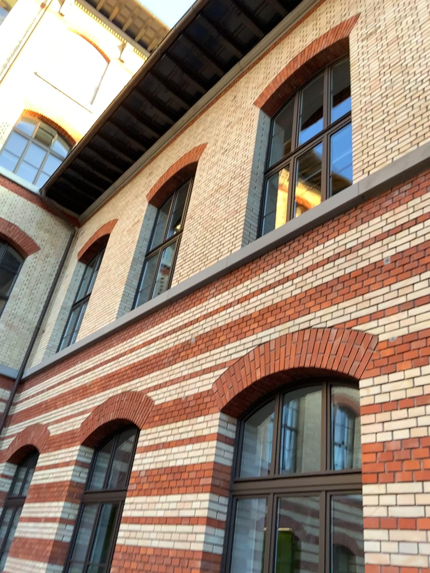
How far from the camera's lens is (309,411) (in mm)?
4355

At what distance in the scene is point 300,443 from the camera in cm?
432

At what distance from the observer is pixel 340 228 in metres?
4.78

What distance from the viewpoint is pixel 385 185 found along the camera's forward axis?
4.49m

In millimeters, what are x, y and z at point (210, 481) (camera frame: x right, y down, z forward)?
(-36, 1977, 4695)

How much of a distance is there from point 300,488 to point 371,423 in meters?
1.00

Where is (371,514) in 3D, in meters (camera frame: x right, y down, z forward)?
(1.06, 1.58, 3.21)

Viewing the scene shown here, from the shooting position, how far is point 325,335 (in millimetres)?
4340

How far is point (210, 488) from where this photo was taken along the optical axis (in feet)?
15.3

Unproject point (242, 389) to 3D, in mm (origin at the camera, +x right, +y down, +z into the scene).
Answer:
(281, 1107, 4848)

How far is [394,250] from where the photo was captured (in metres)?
4.05

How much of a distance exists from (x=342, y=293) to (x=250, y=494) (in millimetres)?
2074

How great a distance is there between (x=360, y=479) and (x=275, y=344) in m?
1.68

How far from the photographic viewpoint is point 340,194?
485 centimetres

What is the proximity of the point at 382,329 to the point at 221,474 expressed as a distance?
214cm

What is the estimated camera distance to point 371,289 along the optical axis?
161 inches
